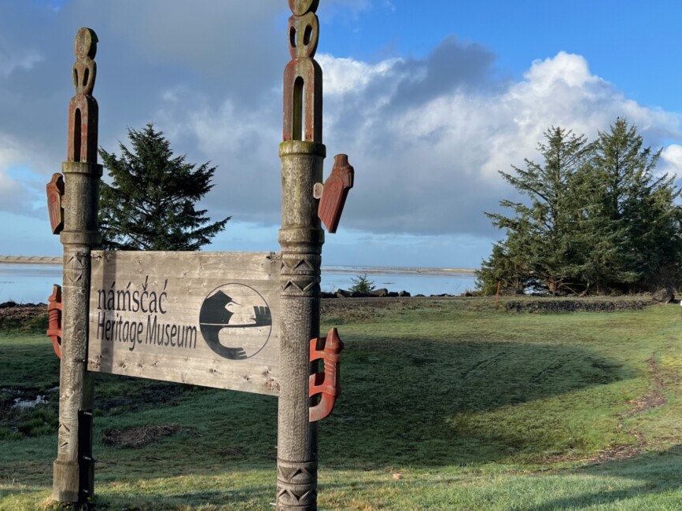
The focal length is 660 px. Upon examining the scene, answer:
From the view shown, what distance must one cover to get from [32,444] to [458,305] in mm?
19959

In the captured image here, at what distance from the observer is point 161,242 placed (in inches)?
1121

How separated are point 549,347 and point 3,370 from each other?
14.5 meters

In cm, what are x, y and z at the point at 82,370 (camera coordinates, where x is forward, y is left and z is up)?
(639, 251, -112)

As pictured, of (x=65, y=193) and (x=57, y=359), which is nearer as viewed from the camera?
(x=65, y=193)

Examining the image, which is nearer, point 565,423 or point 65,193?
point 65,193

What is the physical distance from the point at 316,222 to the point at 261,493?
11.2ft

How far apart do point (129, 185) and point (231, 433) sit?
20.2 meters

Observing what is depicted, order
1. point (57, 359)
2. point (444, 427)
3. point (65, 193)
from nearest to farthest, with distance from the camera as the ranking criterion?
point (65, 193) → point (444, 427) → point (57, 359)

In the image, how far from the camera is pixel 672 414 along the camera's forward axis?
12.6 m

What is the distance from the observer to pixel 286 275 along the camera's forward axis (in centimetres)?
463

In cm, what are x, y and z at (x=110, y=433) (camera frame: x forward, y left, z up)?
(1110, 388, -300)

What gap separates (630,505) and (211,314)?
13.7 ft

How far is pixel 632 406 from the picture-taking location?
45.4ft

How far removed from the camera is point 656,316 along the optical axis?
27.6 m

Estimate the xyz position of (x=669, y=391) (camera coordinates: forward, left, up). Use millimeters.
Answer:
(14851, -7503, -3115)

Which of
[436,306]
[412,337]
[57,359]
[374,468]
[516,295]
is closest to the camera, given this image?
[374,468]

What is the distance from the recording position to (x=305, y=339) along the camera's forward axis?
4.63 metres

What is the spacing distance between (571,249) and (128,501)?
38202 mm

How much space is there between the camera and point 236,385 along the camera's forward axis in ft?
17.0

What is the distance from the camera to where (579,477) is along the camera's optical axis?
7.43 meters

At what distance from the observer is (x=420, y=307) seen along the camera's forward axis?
26.4m

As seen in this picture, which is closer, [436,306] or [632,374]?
[632,374]
